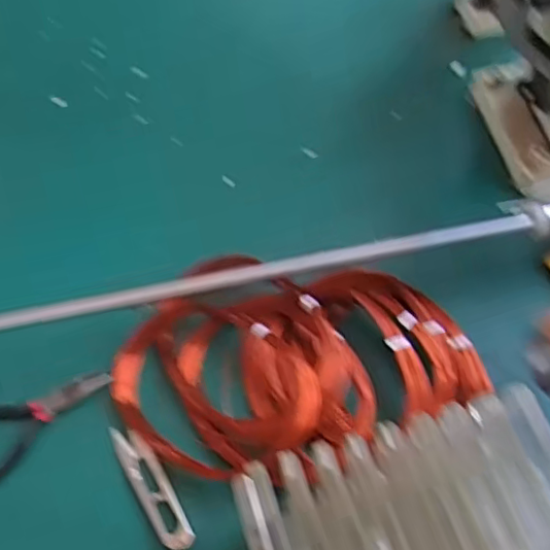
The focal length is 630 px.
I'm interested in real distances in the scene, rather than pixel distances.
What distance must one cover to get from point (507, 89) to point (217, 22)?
371mm

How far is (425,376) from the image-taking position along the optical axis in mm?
442

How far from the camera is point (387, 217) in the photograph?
28.72 inches

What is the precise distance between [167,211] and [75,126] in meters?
0.153

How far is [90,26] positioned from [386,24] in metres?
0.374

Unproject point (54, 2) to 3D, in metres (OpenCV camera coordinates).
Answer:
(-0.268, -0.320, 0.857)

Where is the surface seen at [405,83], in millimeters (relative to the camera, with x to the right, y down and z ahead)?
(136, -189, 700)

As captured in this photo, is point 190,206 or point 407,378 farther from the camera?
point 190,206

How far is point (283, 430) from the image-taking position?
428 millimetres

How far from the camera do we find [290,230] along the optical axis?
818mm

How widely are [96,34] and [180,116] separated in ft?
0.466

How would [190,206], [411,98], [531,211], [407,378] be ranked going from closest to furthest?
1. [407,378]
2. [531,211]
3. [411,98]
4. [190,206]

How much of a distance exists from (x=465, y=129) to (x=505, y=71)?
59 mm

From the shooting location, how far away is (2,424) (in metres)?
0.451

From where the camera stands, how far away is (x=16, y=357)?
0.467 m

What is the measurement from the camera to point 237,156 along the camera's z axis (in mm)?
829

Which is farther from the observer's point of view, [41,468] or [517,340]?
[517,340]

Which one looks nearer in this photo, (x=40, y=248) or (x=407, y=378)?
(x=407, y=378)

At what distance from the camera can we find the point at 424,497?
1.008 feet

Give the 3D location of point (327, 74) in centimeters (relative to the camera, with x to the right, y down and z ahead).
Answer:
(6.0, -21.6, 76.5)

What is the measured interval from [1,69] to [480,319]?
0.658 meters

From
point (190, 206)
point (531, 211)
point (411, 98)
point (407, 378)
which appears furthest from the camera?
point (190, 206)

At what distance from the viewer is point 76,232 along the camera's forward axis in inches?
34.39
